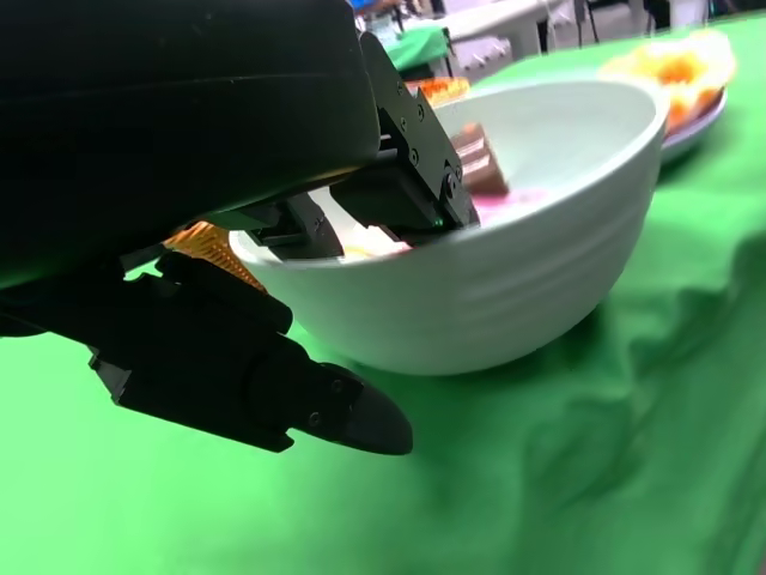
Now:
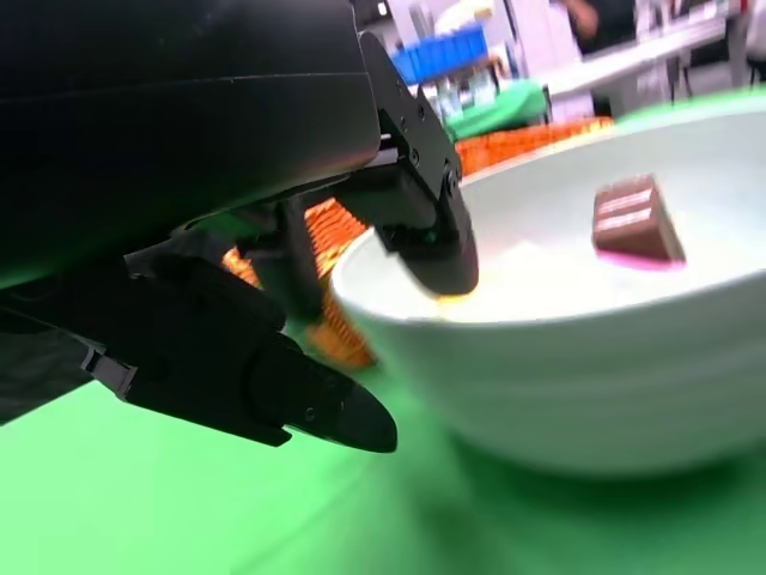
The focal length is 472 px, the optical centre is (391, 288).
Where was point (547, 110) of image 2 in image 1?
[448, 53]
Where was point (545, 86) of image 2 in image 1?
[445, 29]
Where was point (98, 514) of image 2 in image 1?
[27, 442]
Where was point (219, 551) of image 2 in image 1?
[139, 451]
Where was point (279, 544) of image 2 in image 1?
[187, 439]
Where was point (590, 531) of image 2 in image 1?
[405, 399]
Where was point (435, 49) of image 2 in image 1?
out of view
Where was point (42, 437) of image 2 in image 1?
out of view
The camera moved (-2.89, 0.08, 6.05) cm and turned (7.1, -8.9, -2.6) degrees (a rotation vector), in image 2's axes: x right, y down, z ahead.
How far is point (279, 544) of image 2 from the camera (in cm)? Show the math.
Same point in image 1: (187, 439)
Lens distortion: small
With the camera's turn undone = (187, 439) rotated by (-7.1, 8.9, 2.6) degrees = (254, 488)
Disparity in y = 488 − 544 = -56 px
Pixels from centre = 488 − 288 = 200 px
Depth = (focal length × move down − pixels from centre × move ahead) ÷ disparity = (472 × 0.08 − 200 × 6.05) ÷ (-56) = (37.76 − 1210) ÷ (-56) = -1172.24 ÷ (-56) = 20.9 cm
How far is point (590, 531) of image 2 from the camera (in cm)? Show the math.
Same point in image 1: (405, 399)
Lens distortion: small
With the camera's turn undone = (405, 399) rotated by (-7.1, 8.9, 2.6) degrees = (475, 468)
Disparity in x = 475 − 590 = -115 px
Pixels from centre = 475 − 391 = 84 px
Depth = (focal length × move right − pixels from centre × move ahead) ÷ disparity = (472 × (-2.89) − 84 × 6.05) ÷ (-115) = (-1364.08 − 508.2) ÷ (-115) = -1872.28 ÷ (-115) = 16.3 cm
